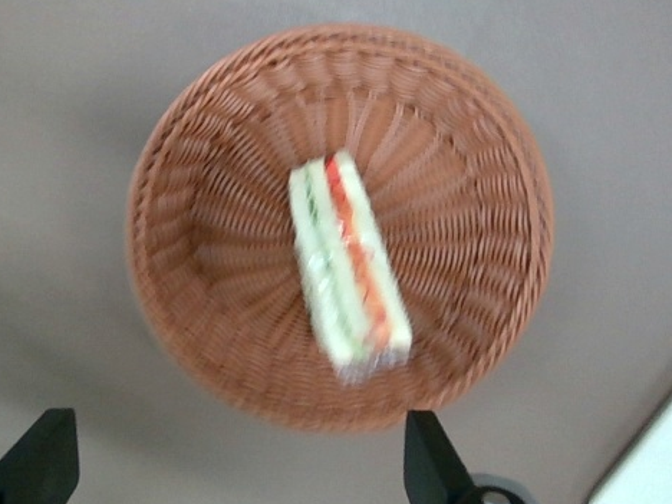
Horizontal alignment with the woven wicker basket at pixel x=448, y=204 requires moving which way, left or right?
right
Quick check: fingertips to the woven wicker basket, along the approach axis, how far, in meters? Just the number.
0.257
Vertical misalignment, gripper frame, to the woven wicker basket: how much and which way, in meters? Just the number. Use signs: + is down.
-0.037
